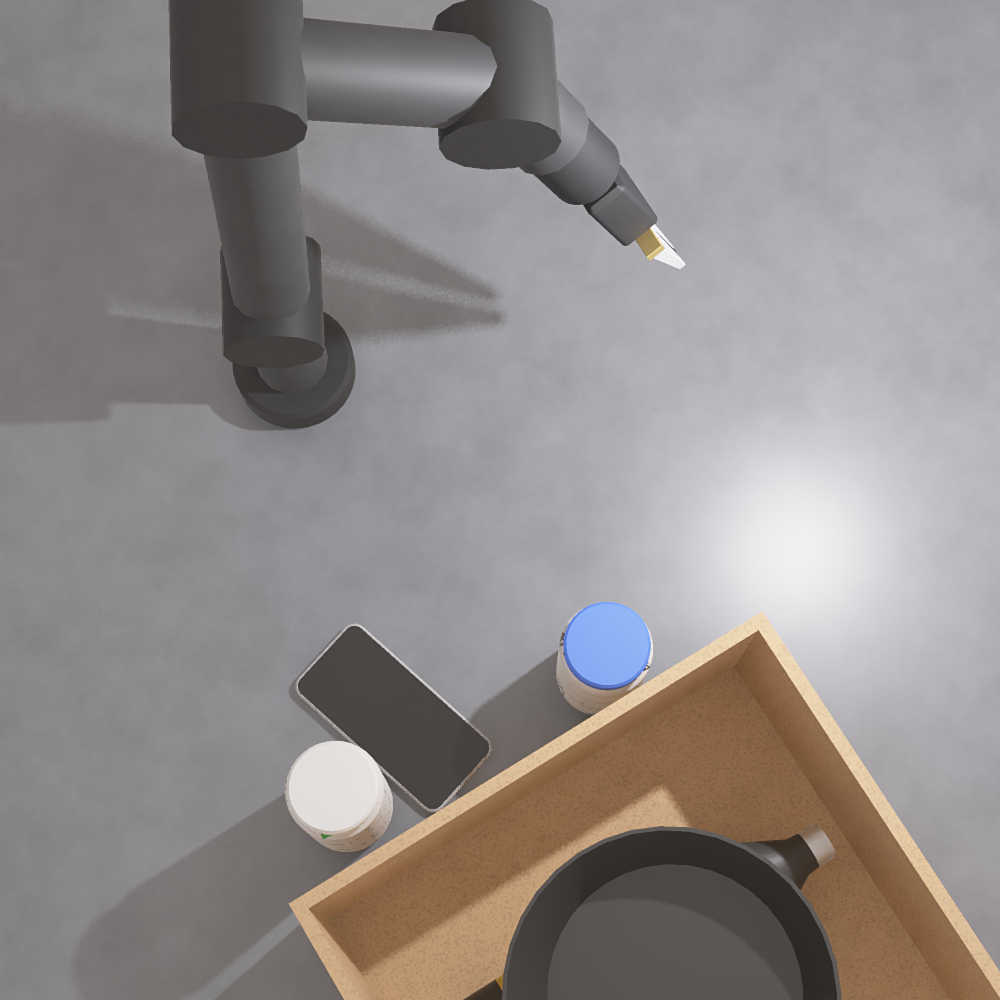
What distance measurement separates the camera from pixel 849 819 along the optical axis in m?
1.55

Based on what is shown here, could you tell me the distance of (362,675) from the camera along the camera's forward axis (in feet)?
5.35

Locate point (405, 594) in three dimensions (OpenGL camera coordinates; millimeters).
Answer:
(-77, -77, -1655)

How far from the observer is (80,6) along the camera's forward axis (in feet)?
5.85

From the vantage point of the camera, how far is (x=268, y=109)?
111.0 centimetres

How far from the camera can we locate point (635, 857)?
1.48 meters

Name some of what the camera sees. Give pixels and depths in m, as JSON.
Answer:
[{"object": "jar", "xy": [339, 796], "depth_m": 1.467}]

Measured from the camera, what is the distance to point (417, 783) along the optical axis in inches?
63.37

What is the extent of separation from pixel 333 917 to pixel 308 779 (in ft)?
0.57

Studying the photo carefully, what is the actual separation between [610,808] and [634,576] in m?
0.19

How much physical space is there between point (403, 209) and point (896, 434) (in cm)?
45.9

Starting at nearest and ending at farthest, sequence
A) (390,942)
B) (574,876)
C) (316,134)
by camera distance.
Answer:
(574,876) < (390,942) < (316,134)

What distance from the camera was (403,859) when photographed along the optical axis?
1.50 metres

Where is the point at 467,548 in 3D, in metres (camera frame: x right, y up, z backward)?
(-0.027, -0.040, -1.664)

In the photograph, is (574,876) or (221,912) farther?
(221,912)

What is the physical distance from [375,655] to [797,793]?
1.164ft

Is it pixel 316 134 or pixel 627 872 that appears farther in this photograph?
pixel 316 134

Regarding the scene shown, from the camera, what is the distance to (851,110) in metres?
1.76
